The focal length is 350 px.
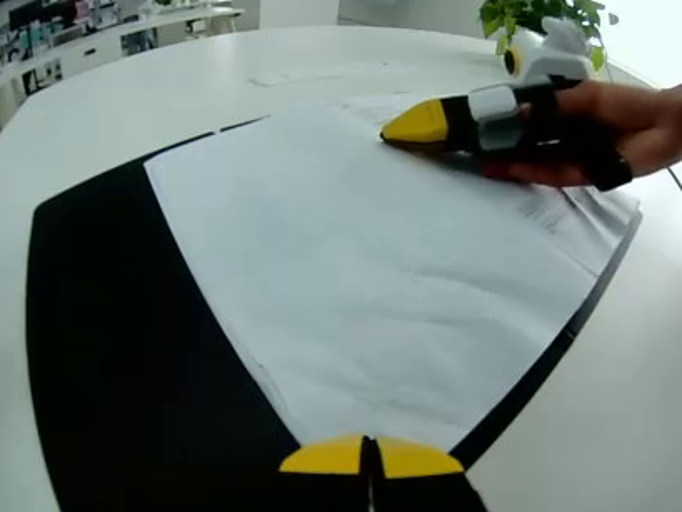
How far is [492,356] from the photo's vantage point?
0.144 m

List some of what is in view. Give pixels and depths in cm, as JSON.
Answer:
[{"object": "black cover", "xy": [134, 344], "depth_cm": 14.1}]

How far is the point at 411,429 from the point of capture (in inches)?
4.76

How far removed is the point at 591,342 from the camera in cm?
15.6

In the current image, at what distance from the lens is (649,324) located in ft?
0.543

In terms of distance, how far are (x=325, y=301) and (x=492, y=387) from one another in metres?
0.086

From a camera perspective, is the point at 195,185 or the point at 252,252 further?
the point at 195,185

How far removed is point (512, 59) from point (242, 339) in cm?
29.0

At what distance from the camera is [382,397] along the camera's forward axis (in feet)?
0.428

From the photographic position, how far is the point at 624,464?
103mm

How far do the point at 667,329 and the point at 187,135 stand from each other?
0.430 m

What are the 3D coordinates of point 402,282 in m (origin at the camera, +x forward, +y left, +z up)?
(0.173, -0.031, -0.013)

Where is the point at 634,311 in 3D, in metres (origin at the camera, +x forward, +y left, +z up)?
(0.174, -0.197, -0.035)

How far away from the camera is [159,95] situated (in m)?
0.397

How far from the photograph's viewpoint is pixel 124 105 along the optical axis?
15.00 inches

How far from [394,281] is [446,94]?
0.381 m

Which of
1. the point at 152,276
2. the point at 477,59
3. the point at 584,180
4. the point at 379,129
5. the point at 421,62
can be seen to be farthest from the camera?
the point at 477,59

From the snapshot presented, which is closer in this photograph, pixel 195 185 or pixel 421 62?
pixel 195 185
